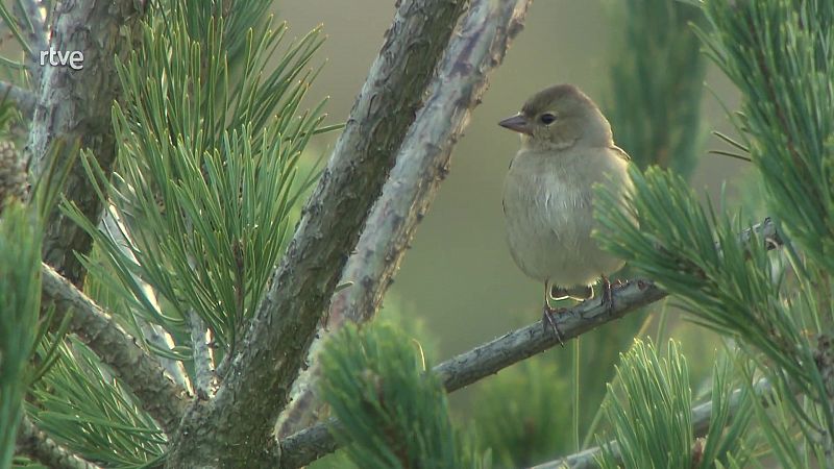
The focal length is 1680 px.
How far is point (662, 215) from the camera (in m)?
0.41
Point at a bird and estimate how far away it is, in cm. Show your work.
Location: (561, 195)
Opposite edges: (561, 84), (561, 339)
Span in pixels = 339 - 84 = 255 px
Actual span ≈ 11.5 cm
Depth = focal length * actual span / span in pixels = 1680 * 11.5 / 255 = 75.8 cm
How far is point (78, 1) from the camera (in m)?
0.52
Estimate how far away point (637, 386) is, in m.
0.46
